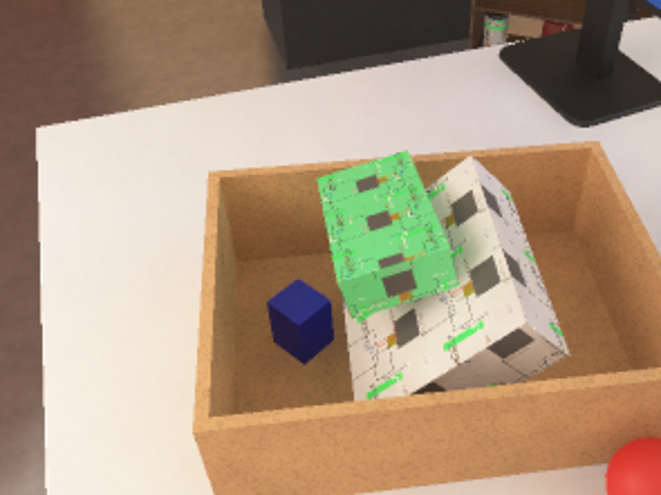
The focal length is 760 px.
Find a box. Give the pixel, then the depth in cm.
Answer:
(384, 236), 63.5 cm

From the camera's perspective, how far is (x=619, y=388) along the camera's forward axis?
1.839 feet

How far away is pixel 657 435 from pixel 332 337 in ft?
1.020

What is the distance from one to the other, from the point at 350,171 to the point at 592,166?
251 mm

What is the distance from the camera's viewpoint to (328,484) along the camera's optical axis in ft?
2.041

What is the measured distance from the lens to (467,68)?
1.109 m

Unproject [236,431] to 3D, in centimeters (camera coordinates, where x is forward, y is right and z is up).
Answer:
(55.6, -6.7, -13.3)

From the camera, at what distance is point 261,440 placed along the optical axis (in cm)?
56.7

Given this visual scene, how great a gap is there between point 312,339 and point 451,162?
22.7cm

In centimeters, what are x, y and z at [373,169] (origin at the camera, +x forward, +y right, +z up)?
(73.6, 4.2, 7.6)

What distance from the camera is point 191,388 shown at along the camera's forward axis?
72.7 cm

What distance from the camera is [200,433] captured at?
0.555 m

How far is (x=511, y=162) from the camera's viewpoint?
772mm

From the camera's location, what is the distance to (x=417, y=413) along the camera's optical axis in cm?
56.0
